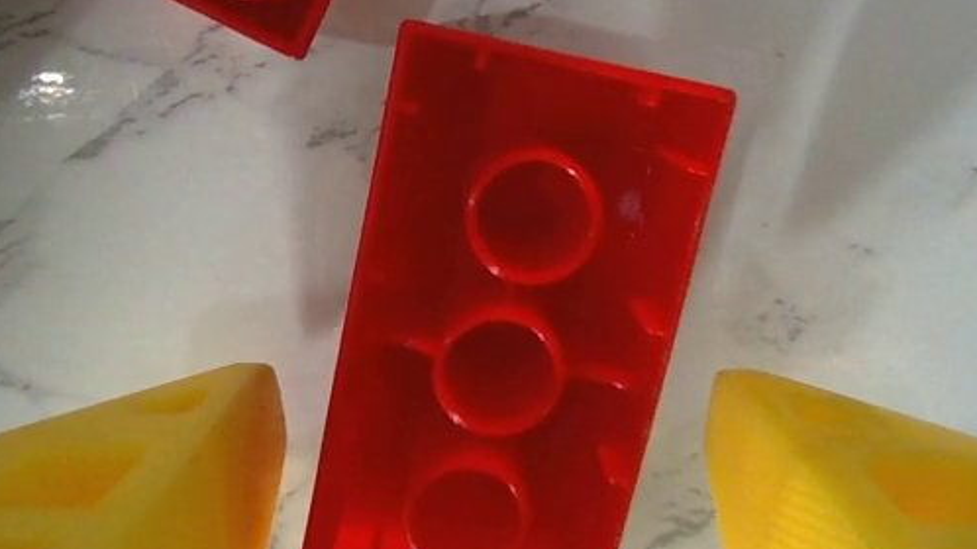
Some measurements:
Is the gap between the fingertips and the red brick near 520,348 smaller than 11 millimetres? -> nope
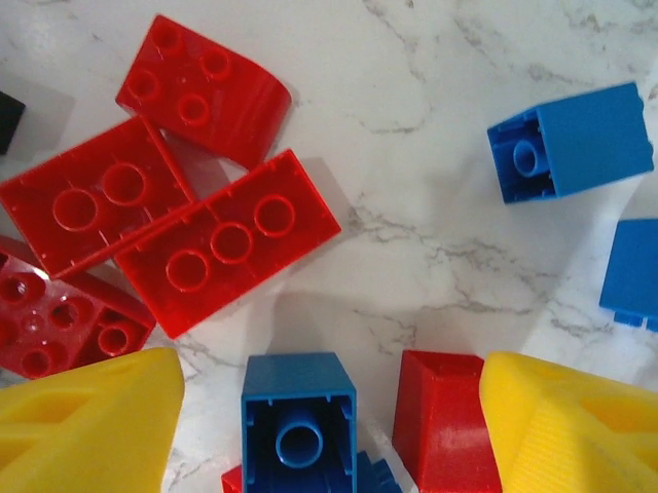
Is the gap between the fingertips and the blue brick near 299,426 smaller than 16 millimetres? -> nope
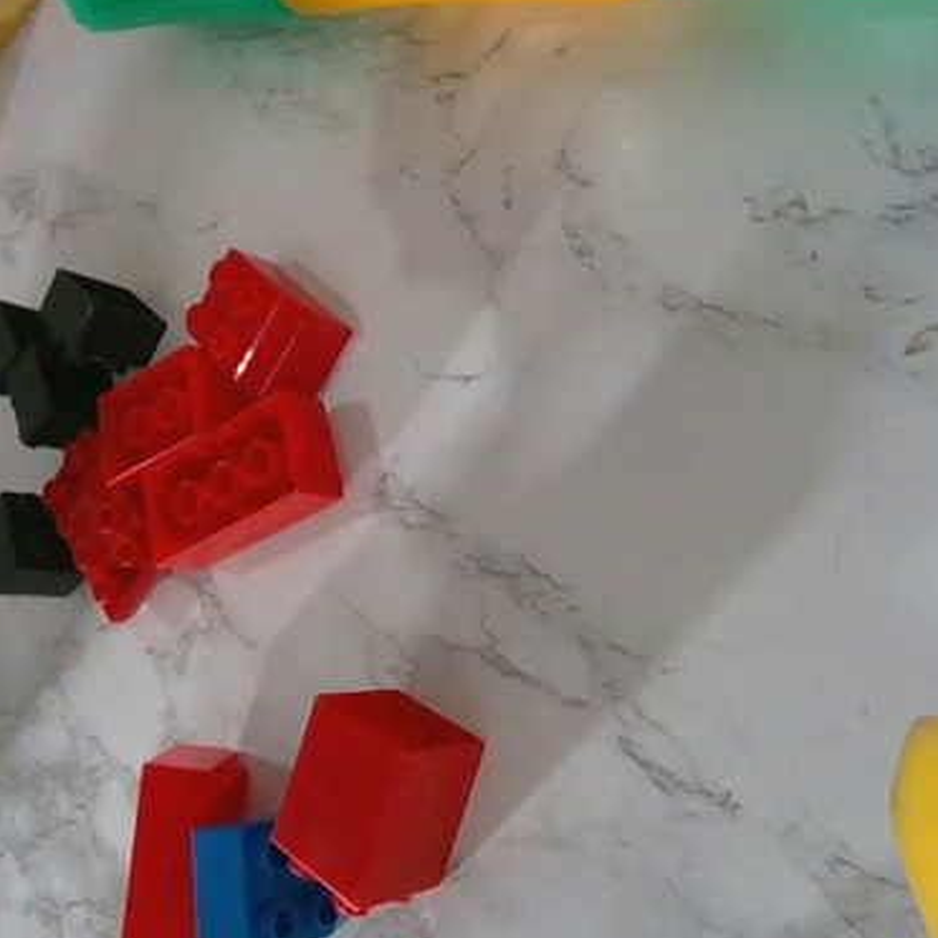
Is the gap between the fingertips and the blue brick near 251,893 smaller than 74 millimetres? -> nope
